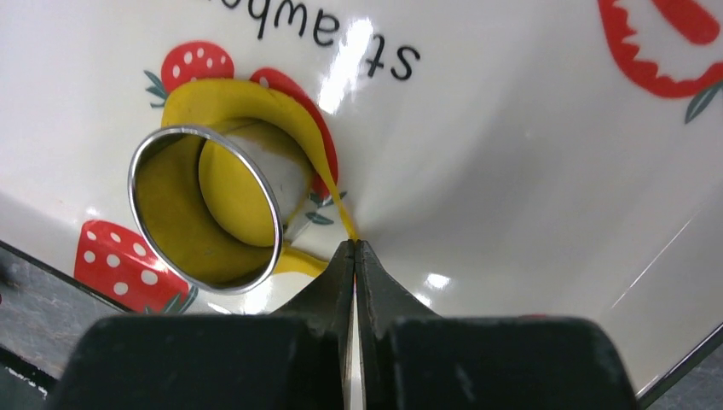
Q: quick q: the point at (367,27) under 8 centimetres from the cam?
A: No
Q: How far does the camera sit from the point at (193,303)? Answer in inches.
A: 7.5 inches
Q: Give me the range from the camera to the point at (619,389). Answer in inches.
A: 1.2 inches
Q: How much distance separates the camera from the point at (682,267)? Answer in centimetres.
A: 12.2 centimetres
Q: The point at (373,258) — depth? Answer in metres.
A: 0.120 metres
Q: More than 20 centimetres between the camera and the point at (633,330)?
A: No
